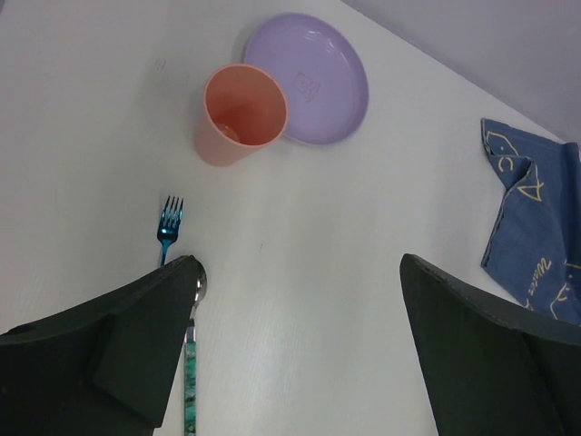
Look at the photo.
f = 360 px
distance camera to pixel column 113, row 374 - 0.084 metres.
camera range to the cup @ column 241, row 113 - 0.435 metres.
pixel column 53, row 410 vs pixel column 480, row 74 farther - Pixel column 480, row 74.
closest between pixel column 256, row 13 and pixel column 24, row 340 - Pixel column 24, row 340.
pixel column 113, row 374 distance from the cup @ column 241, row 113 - 0.389 metres.
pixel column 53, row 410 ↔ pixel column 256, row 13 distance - 0.556 metres.
